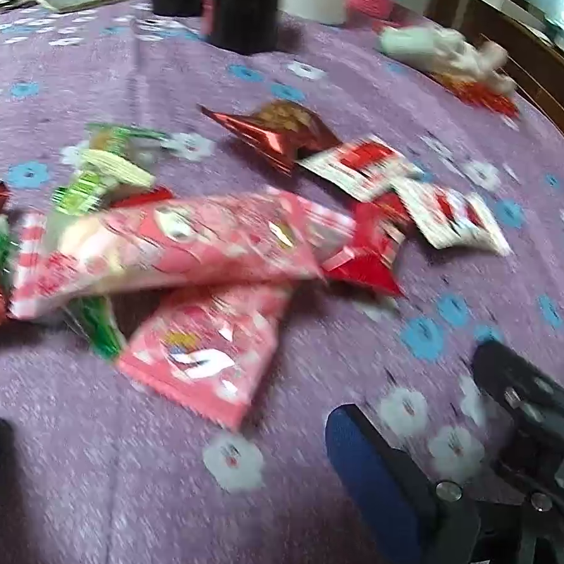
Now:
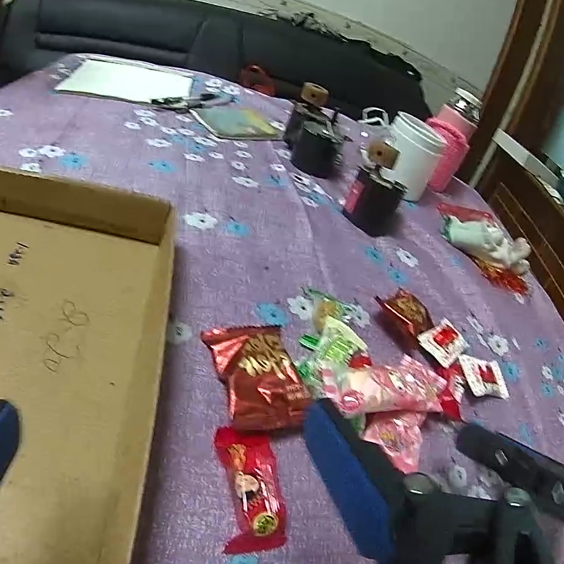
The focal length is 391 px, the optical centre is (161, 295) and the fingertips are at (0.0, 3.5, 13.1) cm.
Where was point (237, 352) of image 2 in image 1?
out of view
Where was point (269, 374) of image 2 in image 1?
out of view
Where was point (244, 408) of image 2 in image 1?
out of view
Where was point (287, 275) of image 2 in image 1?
[74, 120]
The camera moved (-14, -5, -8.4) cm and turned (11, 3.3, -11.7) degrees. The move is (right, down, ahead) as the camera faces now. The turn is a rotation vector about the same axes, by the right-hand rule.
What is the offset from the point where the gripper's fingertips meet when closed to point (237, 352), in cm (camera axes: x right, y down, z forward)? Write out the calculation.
Same point in image 1: out of view, so can't triangulate
Estimated depth ≈ 21.1 cm
Right of the camera = (x − centre x) × depth / focal length = (237 − 161) × 21.1 / 391 = 4.1 cm
Down from the camera = (y − centre y) × depth / focal length = (352 − 295) × 21.1 / 391 = 3.1 cm
Offset = (right, down, depth) − fingertips = (4.1, 3.1, 21.1) − (0.0, 3.5, 13.1) = (4.1, -0.4, 8.0) cm
Would the fingertips close on that exact spot? no
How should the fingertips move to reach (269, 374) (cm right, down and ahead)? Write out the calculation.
Same point in image 1: out of view, so can't triangulate
Estimated depth ≈ 19.9 cm
Right of the camera ≈ 5.7 cm
Down from the camera ≈ 4.2 cm
Offset = (right, down, depth) − fingertips = (5.7, 4.2, 19.9) − (0.0, 3.5, 13.1) = (5.7, 0.7, 6.8) cm
Would the fingertips close on that exact spot? no
